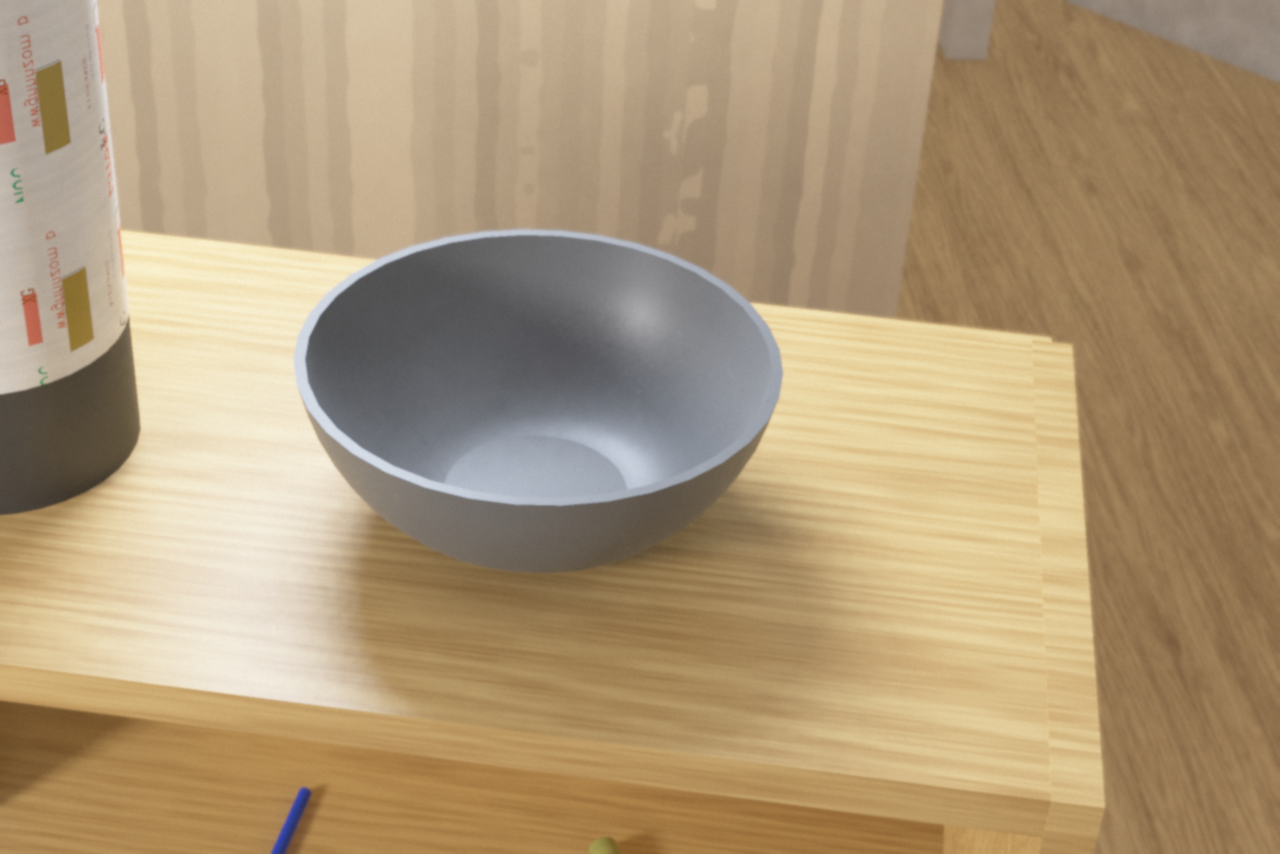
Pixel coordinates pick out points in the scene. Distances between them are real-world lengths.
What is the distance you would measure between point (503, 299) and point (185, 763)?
0.26 m

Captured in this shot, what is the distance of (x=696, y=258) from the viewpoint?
4.154 ft

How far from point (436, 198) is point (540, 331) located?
625 mm

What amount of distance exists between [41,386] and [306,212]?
68.3cm

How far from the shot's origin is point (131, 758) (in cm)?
77.6

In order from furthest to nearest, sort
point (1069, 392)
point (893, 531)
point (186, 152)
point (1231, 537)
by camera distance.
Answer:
point (1231, 537), point (186, 152), point (1069, 392), point (893, 531)

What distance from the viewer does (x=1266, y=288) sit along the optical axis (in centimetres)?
331.4

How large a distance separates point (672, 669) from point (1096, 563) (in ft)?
7.46

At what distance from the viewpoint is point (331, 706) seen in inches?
20.42

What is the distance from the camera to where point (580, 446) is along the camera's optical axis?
0.60 m

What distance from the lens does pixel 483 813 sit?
76.3cm

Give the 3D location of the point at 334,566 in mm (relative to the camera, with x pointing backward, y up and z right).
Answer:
(-562, -37, -82)

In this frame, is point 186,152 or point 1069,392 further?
point 186,152

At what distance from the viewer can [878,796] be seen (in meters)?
0.51

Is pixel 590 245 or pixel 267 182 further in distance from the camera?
pixel 267 182

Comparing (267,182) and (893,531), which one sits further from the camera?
(267,182)

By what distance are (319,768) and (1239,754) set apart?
1.89 m

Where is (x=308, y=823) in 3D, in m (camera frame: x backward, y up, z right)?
(-0.755, -0.143, -0.119)

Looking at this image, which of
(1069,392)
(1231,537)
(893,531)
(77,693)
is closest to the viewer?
(77,693)

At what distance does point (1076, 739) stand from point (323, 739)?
0.19 meters

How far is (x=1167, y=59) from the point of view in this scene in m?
3.97

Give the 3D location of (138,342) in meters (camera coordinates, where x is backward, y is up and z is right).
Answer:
(-0.643, 0.026, -0.154)

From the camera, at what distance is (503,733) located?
0.52 metres
